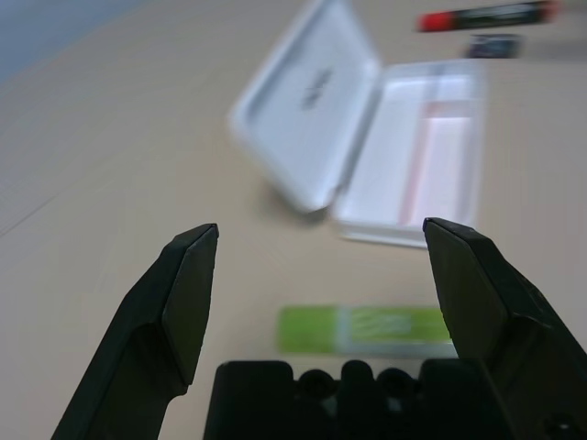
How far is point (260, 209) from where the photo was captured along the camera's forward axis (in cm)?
28.6

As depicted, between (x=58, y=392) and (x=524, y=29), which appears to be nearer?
(x=58, y=392)

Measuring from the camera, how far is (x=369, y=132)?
309 millimetres

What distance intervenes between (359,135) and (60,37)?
32.55 inches

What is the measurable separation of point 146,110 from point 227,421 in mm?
483

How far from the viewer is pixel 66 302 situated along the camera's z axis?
0.893 feet

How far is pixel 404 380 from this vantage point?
63mm

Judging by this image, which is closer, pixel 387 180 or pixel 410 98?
pixel 387 180

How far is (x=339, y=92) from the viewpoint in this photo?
1.007ft

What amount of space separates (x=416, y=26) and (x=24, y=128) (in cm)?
57.1

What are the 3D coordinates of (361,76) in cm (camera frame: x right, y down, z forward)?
(6.3, -13.7, 33.8)

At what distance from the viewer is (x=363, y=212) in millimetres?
251

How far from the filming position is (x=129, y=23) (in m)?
0.791

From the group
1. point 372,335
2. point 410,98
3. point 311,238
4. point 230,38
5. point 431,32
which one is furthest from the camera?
point 230,38

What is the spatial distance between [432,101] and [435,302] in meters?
0.196

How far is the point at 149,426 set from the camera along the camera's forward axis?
0.078m

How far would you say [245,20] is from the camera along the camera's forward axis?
1.994 feet

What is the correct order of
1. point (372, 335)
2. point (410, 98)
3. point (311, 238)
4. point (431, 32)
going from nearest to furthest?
1. point (372, 335)
2. point (311, 238)
3. point (410, 98)
4. point (431, 32)

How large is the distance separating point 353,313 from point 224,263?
0.101m

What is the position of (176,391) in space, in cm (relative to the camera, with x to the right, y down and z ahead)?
(-2.9, 4.2, 8.9)

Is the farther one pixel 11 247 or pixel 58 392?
pixel 11 247

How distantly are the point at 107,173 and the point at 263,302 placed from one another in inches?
10.27

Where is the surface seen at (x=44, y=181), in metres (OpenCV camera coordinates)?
(-0.287, -0.047, 0.411)
